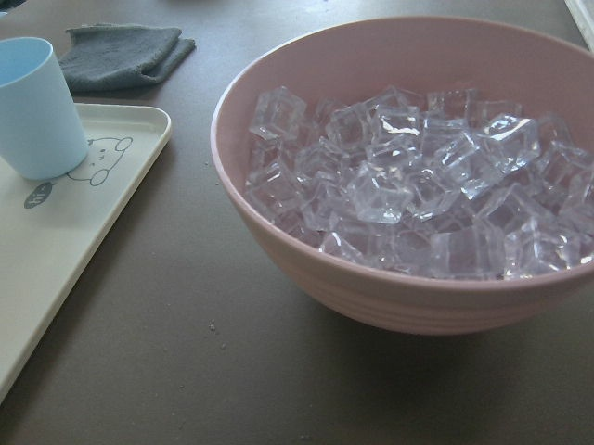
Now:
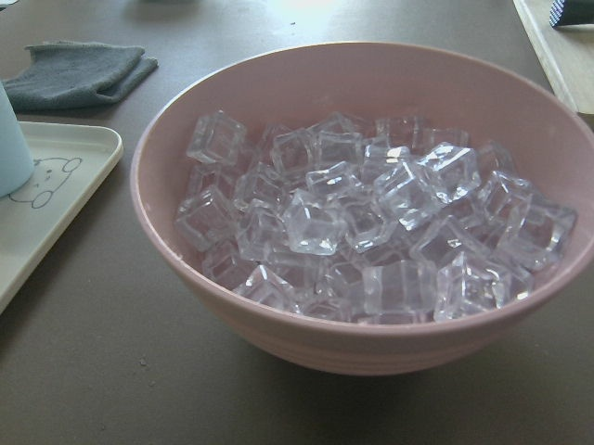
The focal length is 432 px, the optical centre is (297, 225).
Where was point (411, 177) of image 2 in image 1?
[475, 148]
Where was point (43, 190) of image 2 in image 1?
[99, 168]
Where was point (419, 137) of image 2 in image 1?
[470, 110]
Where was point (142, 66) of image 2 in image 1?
[181, 46]
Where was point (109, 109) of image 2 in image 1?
[153, 90]
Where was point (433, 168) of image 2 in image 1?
[493, 139]
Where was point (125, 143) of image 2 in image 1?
[173, 122]
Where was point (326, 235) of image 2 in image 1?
[390, 205]
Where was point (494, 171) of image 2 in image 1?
[552, 142]
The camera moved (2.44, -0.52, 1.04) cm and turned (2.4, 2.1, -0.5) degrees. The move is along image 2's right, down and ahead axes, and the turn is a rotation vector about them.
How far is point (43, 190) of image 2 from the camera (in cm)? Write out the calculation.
Match in image 1: (99, 168)
Lens distortion: small
Without the rotation = (99, 168) rotated by (-2.4, -2.1, 0.5) degrees = (81, 184)
Disparity in x = 81 - 43 = 38 px
Pixels from centre = 81 - 297 = -216 px
Depth = (focal length · move right - pixels from centre · move ahead) / disparity = (432 · 2.44 - (-216) · 1.04) / 38 = (1054.08 - (-224.64)) / 38 = 1278.72 / 38 = 33.7 cm
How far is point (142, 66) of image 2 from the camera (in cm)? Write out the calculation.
Match in image 1: (181, 46)
Lens distortion: small
Without the rotation = (181, 46) rotated by (-2.4, -2.1, 0.5) degrees = (167, 64)
Disparity in x = 167 - 142 = 25 px
Pixels from centre = 167 - 297 = -130 px
Depth = (focal length · move right - pixels from centre · move ahead) / disparity = (432 · 2.44 - (-130) · 1.04) / 25 = (1054.08 - (-135.2)) / 25 = 1189.28 / 25 = 47.6 cm
